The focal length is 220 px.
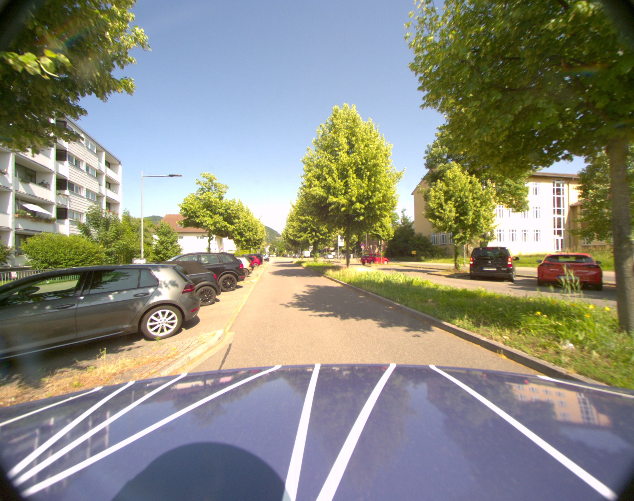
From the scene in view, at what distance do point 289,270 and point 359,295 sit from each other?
14.1m

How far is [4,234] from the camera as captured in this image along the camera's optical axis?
49.3ft

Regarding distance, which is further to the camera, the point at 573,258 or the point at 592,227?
the point at 592,227

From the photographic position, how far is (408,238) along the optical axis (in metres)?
35.1

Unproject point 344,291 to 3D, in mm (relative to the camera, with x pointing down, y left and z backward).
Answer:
(1586, -1073, -9181)

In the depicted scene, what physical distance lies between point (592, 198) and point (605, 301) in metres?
25.5

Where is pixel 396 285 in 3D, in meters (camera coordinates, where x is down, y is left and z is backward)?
(1.24, -2.96, -8.42)

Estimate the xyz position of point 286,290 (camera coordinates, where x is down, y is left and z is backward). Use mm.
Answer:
(1686, 1448, -10190)

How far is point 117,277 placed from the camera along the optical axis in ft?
13.0

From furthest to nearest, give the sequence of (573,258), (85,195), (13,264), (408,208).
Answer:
(408,208) > (85,195) > (13,264) > (573,258)

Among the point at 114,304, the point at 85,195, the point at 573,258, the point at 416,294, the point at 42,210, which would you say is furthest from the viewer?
the point at 85,195

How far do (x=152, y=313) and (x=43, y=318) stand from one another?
4.18 ft

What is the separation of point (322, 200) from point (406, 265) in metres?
17.8

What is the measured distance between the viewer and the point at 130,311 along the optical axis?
12.7ft

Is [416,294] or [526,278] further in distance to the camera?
[526,278]

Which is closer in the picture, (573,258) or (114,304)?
(114,304)

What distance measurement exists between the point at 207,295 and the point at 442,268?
2008cm

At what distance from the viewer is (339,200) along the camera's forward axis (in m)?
11.0

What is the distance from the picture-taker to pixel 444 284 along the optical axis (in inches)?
425

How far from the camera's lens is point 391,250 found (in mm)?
39174

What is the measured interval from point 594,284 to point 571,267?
2537 mm

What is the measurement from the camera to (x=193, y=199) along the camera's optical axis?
1206 centimetres

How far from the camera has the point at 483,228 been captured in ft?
45.2
